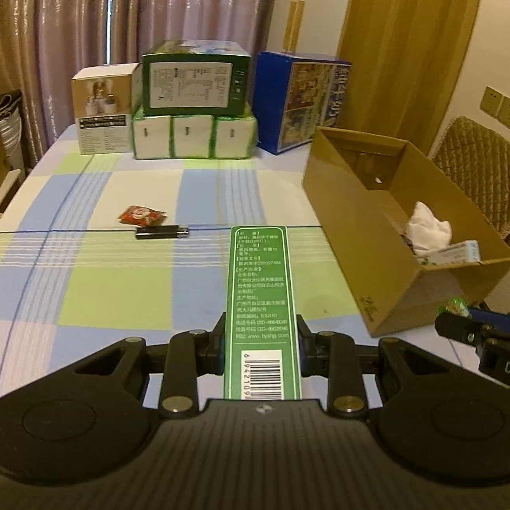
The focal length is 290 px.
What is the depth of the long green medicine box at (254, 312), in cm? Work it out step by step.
Physical span ~ 2.9 cm
Edge pixels: (226, 313), (295, 312)
Span in the image = sqrt((295 - 226)**2 + (313 - 312)**2) = 69 px
Distance = focal length * physical span / span in the image = 290 * 2.9 / 69 = 12.2 cm
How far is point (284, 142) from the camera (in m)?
0.64
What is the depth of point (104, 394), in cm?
5.7
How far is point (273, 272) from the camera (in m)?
0.13
